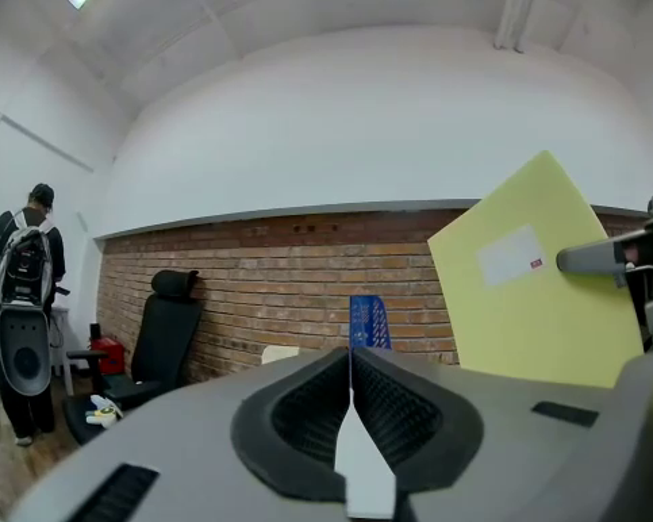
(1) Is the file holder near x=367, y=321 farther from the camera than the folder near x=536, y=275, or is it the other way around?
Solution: The file holder is deeper.
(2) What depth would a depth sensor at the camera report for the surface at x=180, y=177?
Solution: Roughly 113.3 cm from the viewpoint.
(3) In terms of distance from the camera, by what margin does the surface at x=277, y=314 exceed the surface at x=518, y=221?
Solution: 76.2 cm.
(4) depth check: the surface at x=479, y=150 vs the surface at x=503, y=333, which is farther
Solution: Looks like the surface at x=479, y=150.
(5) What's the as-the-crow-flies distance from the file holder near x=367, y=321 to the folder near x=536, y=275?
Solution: About 52.5 cm apart.
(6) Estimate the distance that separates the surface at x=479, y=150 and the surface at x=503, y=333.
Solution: About 89.2 cm apart.
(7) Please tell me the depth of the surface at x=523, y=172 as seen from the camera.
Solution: The camera is 16.9 cm from the surface at x=523, y=172.
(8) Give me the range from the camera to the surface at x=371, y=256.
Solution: Around 87.3 cm.
